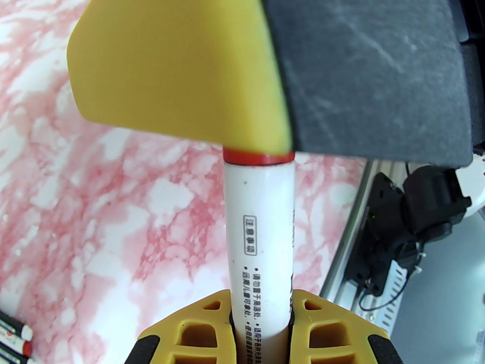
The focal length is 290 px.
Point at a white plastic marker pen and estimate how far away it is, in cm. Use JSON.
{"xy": [259, 182], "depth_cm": 5.6}
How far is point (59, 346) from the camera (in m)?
0.16
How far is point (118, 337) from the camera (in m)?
0.20
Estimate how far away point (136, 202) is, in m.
0.27
